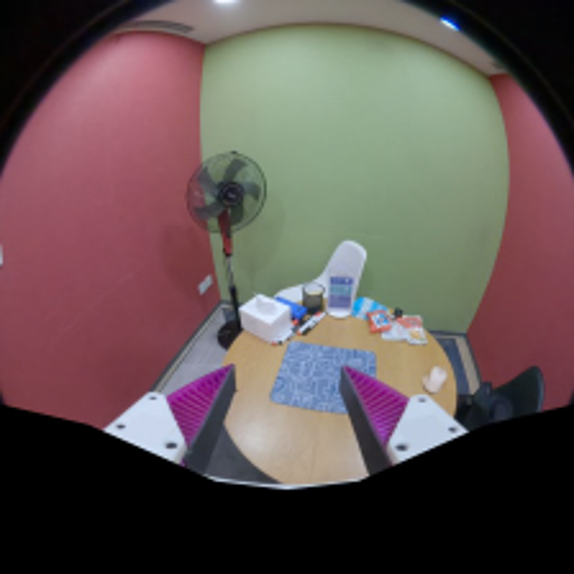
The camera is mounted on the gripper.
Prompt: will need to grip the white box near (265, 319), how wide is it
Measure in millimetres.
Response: 183

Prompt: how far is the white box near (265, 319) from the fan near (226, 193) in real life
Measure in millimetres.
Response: 685

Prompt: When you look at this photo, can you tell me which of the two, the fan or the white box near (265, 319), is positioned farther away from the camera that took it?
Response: fan

